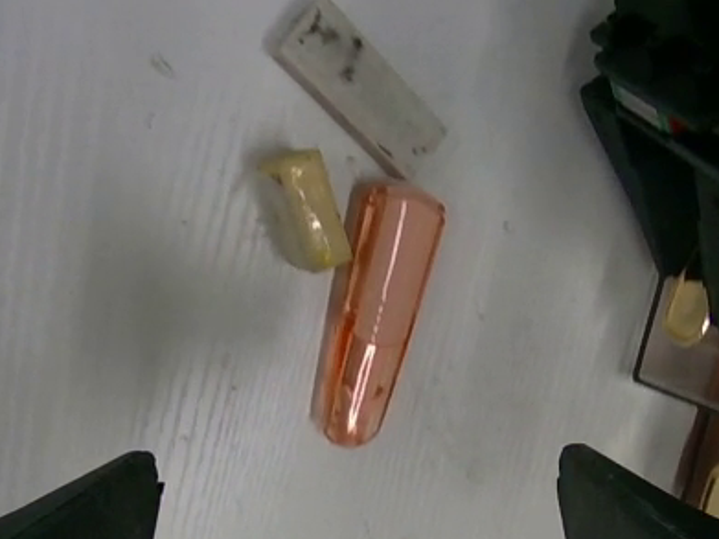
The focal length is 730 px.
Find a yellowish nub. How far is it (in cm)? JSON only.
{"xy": [302, 206], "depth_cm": 20.0}
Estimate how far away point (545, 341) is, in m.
0.277
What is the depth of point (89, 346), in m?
0.206
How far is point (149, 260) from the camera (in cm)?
20.6
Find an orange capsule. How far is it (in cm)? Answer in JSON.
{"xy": [379, 311], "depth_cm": 22.8}
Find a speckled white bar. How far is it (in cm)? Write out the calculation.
Location: (355, 81)
Edge pixels: (286, 11), (425, 160)
Span in the image = √((425 − 286)² + (160 − 11)²) = 204 px
True span ≈ 5.8 cm
Depth = focal length × true span ÷ span in the image = 730 × 5.8 ÷ 204 = 20.8 cm
